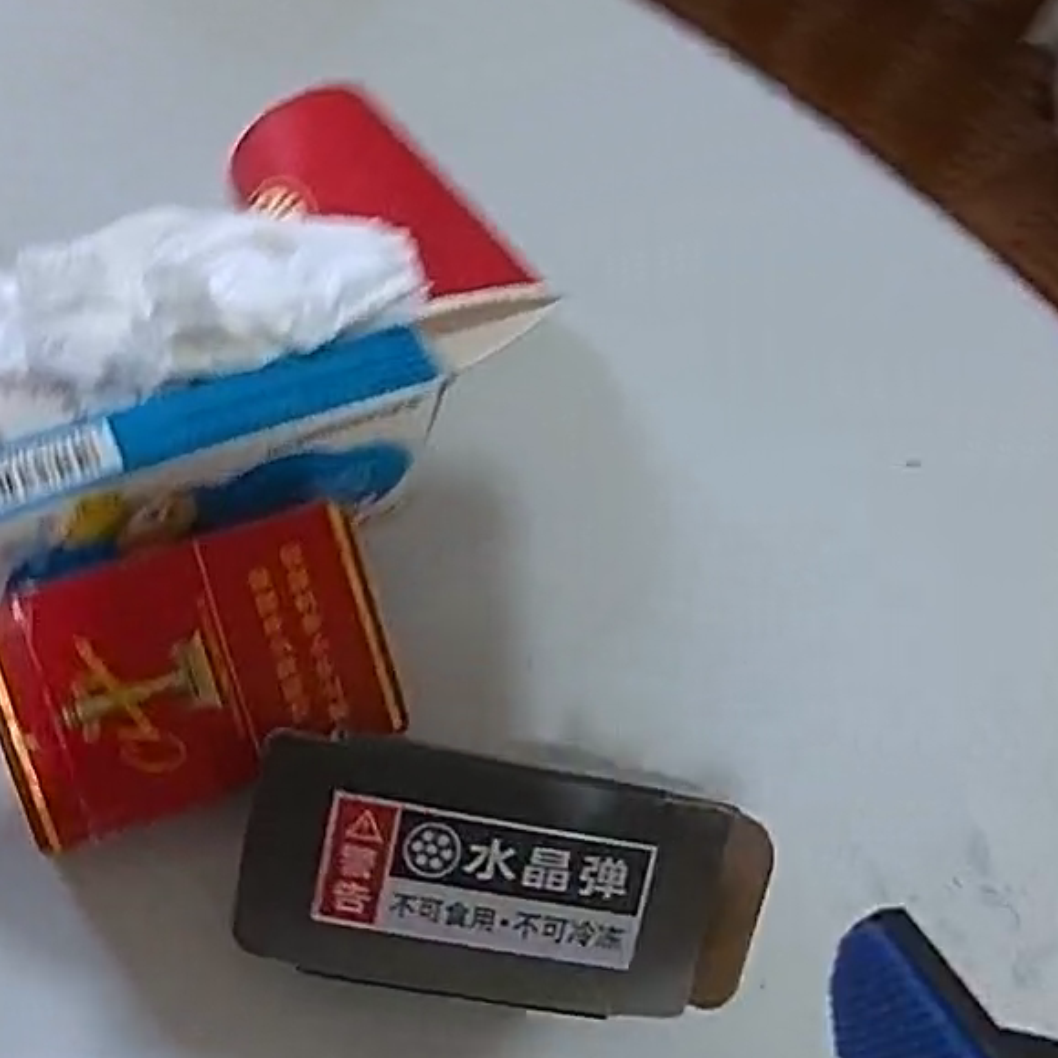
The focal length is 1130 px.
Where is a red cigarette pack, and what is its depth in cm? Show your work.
Pixel: (141, 682)
Edge pixels: (147, 551), (227, 790)
Apparent size = √((227 − 147)² + (790 − 551)²) = 252 px
Physical size ≈ 5.3 cm
Distance from the camera = focal length × physical size / apparent size = 1130 × 5.3 / 252 = 23.8 cm
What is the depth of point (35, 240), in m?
0.33
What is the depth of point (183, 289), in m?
0.25
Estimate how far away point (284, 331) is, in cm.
23.1
